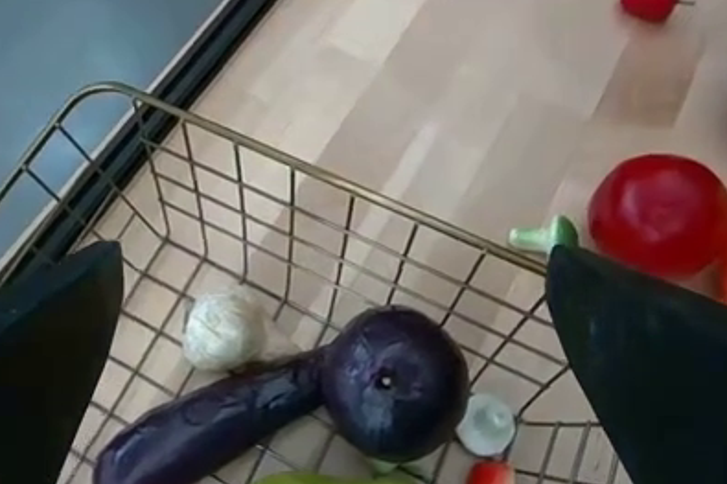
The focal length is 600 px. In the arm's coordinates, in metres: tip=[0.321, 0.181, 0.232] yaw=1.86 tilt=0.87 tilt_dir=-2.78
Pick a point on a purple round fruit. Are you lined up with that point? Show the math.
Purple round fruit: pixel (394, 363)
Spot straight below the gripper: (349, 404)
Gap right in the image ≈ 0.021 m
Gap up in the image ≈ 0.016 m
Image right, in the arm's axes = (cos(yaw), sin(yaw)) = (cos(1.86), sin(1.86)) = (-0.285, 0.958)
Image up, in the arm's axes = (-sin(yaw), cos(yaw)) = (-0.958, -0.285)
Move = gap right · image right + gap up · image up = 0.021 · (-0.285, 0.958) + 0.016 · (-0.958, -0.285) = (-0.021, 0.016) m
Goal = tip + move = (0.321, 0.181) + (-0.021, 0.016) = (0.300, 0.197) m
Length of the move = √((-0.021)² + 0.016²) = 0.026 m
Lined up (within 0.02 m)? 0.026 ≥ 0.02, so no
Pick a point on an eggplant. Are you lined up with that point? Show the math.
Eggplant: pixel (194, 433)
Spot straight below the gripper: (349, 404)
Gap right in the image ≈ -0.076 m
Gap up in the image ≈ -0.009 m
Image right, in the arm's axes = (cos(yaw), sin(yaw)) = (cos(1.86), sin(1.86)) = (-0.285, 0.958)
Image up, in the arm's axes = (-sin(yaw), cos(yaw)) = (-0.958, -0.285)
Move = gap right · image right + gap up · image up = -0.076 · (-0.285, 0.958) + (-0.009) · (-0.958, -0.285) = (0.030, -0.070) m
Goal = tip + move = (0.321, 0.181) + (0.030, -0.070) = (0.351, 0.111) m
Length of the move = √(0.030² + (-0.070)²) = 0.076 m
Lined up (within 0.02 m)? 0.076 ≥ 0.02, so no
